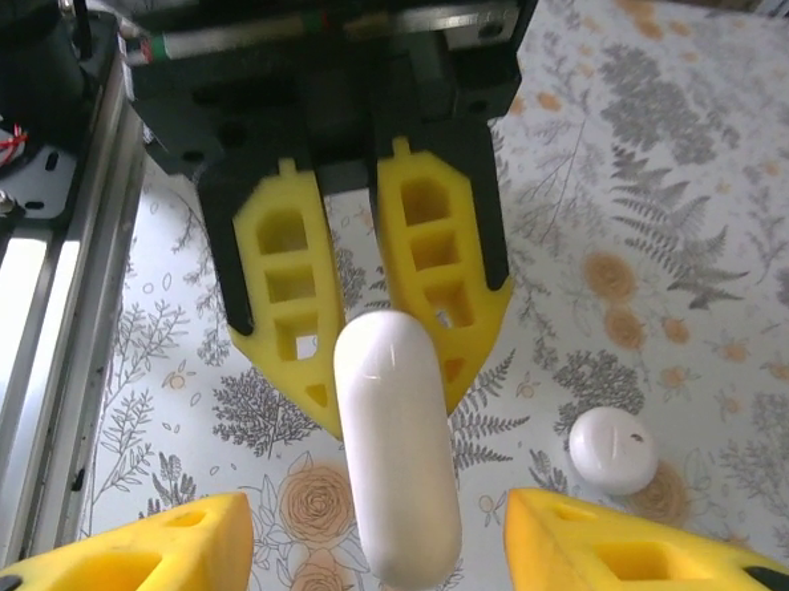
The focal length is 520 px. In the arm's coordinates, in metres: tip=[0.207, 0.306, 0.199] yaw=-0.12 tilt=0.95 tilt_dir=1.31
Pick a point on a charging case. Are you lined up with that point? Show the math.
Charging case: pixel (396, 452)
Where the gripper would land if it went straight down: (375, 518)
Offset right in the picture ≈ 0.003 m
Offset up in the picture ≈ 0.010 m
Picture right, in the arm's axes = (cos(yaw), sin(yaw)) = (cos(-0.12), sin(-0.12)) = (0.993, -0.120)
Picture up, in the arm's axes = (-sin(yaw), cos(yaw)) = (0.120, 0.993)
Move = offset right · picture right + offset up · picture up = 0.003 · (0.993, -0.120) + 0.010 · (0.120, 0.993) = (0.004, 0.010) m
Goal = tip + move = (0.207, 0.306) + (0.004, 0.010) = (0.211, 0.316) m
Length of the move = √(0.004² + 0.010²) = 0.011 m
Lined up (within 0.02 m)? 0.011 < 0.02, so yes
